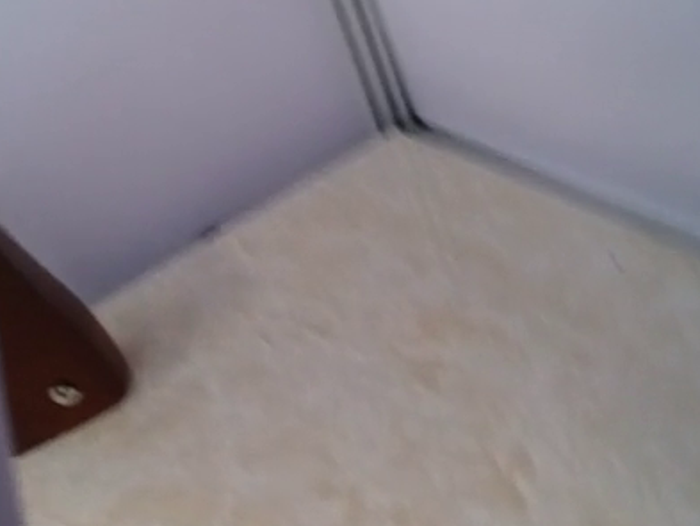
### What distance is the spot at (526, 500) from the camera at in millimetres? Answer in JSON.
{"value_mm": 478}

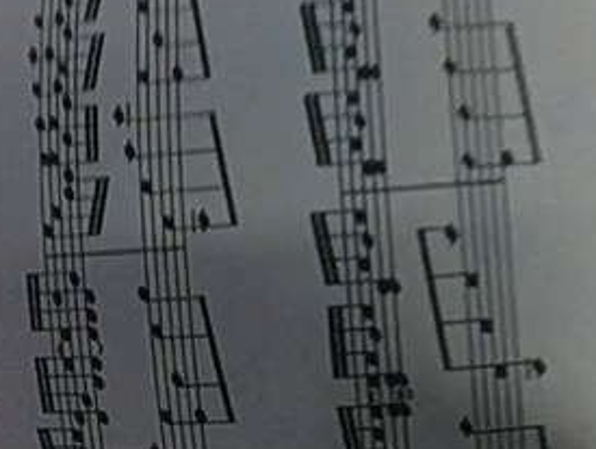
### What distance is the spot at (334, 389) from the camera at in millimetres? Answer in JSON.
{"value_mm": 110}

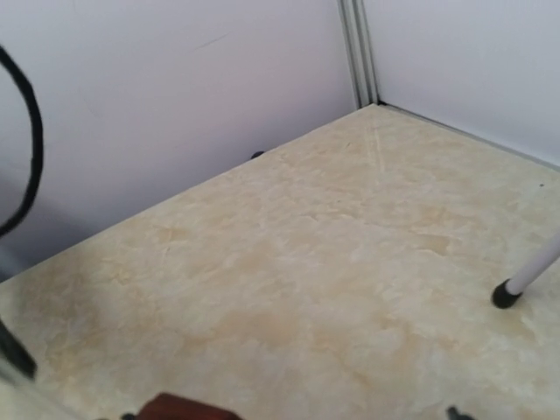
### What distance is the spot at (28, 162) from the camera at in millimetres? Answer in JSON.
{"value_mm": 567}

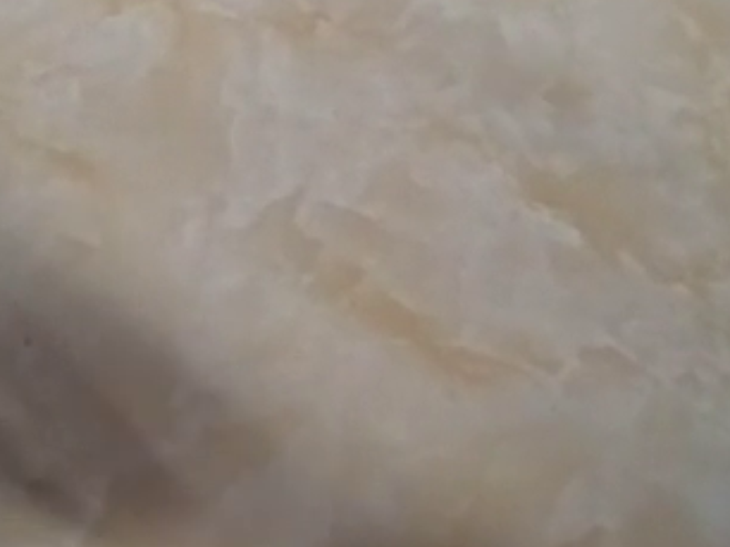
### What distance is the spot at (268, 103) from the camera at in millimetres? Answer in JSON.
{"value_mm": 319}

